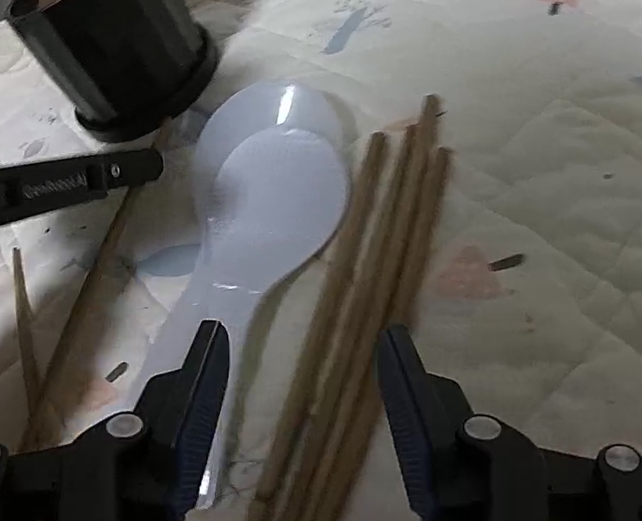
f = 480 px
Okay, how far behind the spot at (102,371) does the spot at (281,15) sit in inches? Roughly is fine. ~4in.
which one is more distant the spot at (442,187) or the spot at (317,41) The spot at (317,41).
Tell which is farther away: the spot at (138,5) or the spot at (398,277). The spot at (138,5).
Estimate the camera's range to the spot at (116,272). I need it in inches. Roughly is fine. ~9in.
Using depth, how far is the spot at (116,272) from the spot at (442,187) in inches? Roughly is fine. ~7in.
